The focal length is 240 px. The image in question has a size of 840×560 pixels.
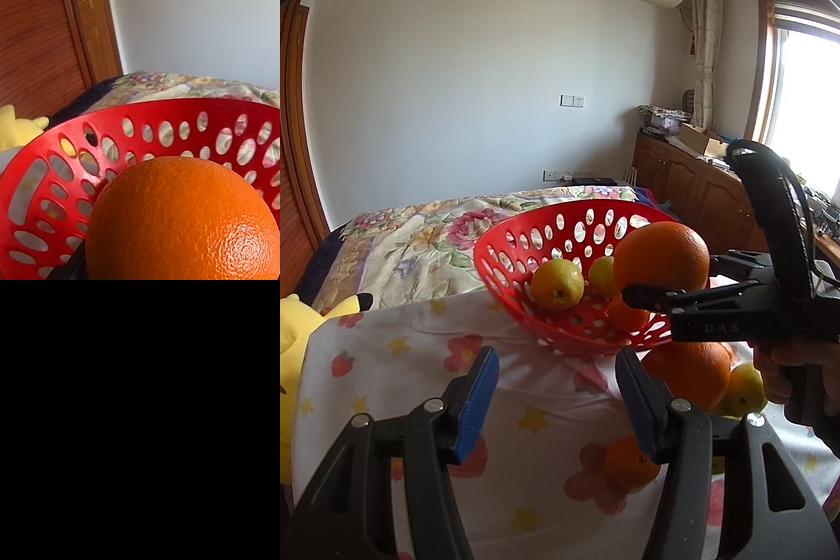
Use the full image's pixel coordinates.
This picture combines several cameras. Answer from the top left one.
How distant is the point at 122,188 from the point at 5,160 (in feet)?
1.312

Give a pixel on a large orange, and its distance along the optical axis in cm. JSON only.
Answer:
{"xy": [184, 249], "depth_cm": 6.1}

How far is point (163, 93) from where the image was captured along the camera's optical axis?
3.431 feet

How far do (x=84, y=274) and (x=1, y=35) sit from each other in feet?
3.070

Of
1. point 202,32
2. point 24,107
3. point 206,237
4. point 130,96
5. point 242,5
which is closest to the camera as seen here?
point 206,237

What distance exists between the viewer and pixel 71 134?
0.231 metres

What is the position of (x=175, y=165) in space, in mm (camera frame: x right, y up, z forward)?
(12, -9, 81)

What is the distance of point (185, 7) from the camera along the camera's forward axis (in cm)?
162.9

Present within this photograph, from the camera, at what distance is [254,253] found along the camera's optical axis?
2.43 inches

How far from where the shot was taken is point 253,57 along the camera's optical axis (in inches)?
62.59

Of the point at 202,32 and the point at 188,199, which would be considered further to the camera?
the point at 202,32

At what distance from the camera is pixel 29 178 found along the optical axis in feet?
1.094

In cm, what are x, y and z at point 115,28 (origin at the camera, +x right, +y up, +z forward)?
(-25.6, 104.0, 202.5)

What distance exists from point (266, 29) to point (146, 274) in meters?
1.818

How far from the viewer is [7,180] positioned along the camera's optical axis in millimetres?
166

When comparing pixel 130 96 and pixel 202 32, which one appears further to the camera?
pixel 202 32

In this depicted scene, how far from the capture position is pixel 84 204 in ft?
0.744

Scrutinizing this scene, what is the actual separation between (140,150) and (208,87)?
89.3cm
